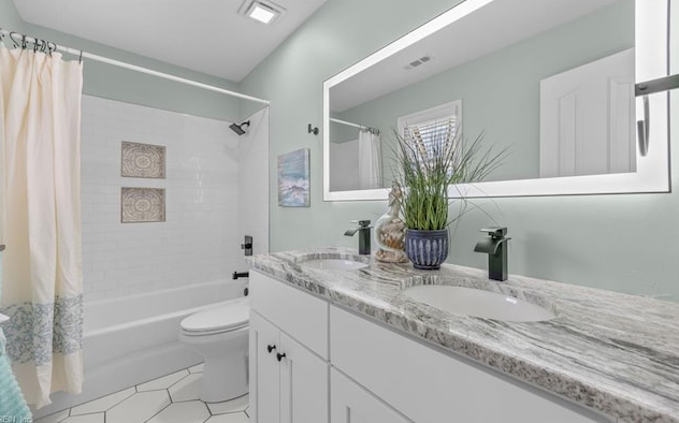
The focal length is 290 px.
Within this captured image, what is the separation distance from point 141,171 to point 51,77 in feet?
3.40

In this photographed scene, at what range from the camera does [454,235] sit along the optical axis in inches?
44.5

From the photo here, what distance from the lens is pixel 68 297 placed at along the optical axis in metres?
1.52

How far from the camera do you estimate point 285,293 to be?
108 centimetres

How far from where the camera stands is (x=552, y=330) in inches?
21.1

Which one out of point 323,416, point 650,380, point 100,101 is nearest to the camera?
point 650,380

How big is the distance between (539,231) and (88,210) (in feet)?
9.60

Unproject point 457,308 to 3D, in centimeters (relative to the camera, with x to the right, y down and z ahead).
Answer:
(36, 30, 87)

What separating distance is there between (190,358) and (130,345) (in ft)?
1.33

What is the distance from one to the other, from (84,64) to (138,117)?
18.5 inches

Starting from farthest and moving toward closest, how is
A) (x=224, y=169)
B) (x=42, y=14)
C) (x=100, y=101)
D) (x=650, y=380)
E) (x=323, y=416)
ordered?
1. (x=224, y=169)
2. (x=100, y=101)
3. (x=42, y=14)
4. (x=323, y=416)
5. (x=650, y=380)

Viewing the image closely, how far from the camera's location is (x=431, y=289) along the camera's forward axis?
2.95 ft

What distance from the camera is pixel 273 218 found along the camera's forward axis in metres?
2.34

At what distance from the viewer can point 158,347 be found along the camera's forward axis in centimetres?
193

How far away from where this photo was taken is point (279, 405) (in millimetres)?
1121

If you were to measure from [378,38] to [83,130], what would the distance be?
2.34m

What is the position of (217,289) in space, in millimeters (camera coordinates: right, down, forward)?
(-1178, 752, 2771)

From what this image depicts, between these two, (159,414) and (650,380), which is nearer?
(650,380)

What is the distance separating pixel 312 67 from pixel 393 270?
4.89ft

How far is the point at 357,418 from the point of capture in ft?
2.48

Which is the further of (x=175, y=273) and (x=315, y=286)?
(x=175, y=273)

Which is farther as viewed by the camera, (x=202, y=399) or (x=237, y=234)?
(x=237, y=234)

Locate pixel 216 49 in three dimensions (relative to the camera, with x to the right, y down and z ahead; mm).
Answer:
(-1012, -1330, 2357)
